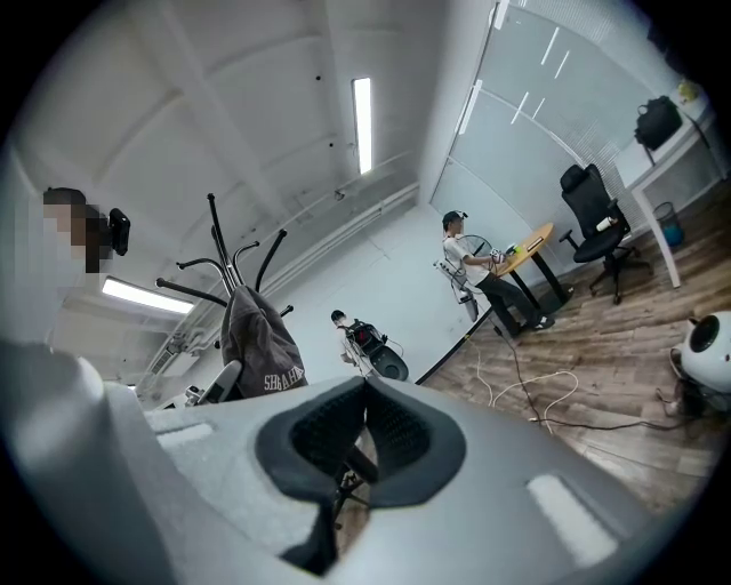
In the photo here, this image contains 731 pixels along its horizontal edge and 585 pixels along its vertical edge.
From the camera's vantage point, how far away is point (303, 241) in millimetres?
3053

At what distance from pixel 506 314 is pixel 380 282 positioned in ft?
6.825

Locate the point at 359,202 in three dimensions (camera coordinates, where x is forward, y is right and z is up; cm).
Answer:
(325.7, -14.7, 177.0)

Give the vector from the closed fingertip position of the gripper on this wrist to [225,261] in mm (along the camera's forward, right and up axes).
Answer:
(321, -414, 141)

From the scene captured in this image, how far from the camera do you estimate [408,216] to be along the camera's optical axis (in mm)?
3488

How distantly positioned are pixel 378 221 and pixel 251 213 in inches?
94.97

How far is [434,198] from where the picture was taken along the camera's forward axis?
10.288 feet

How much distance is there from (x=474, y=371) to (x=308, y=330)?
2.689m

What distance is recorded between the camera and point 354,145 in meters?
2.577

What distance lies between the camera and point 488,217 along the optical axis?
2.387m

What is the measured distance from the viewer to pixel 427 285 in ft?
10.379

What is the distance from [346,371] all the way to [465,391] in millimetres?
1903

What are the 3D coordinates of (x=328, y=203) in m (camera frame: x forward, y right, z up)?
(2.863, -0.683, 1.551)

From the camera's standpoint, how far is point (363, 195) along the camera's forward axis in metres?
3.196

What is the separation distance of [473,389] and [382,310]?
1.896 metres

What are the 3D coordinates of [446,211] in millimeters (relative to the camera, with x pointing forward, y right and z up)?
(3119, 1603, 1582)

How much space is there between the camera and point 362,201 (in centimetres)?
327.4

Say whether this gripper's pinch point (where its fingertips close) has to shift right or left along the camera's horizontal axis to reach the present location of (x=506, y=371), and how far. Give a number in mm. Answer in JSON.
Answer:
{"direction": "right", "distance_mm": 1438}

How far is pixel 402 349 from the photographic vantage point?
2.919m

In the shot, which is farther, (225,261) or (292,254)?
(292,254)

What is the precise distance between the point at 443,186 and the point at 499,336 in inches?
106.45

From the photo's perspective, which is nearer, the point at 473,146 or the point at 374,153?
the point at 473,146

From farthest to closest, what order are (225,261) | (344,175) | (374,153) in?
1. (344,175)
2. (374,153)
3. (225,261)

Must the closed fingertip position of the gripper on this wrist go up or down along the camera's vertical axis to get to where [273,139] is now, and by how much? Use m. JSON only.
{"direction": "up", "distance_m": 2.120}

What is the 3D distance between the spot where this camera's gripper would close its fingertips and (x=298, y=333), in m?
3.210

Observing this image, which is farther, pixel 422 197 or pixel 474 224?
pixel 422 197

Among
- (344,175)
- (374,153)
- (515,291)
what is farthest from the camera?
(344,175)
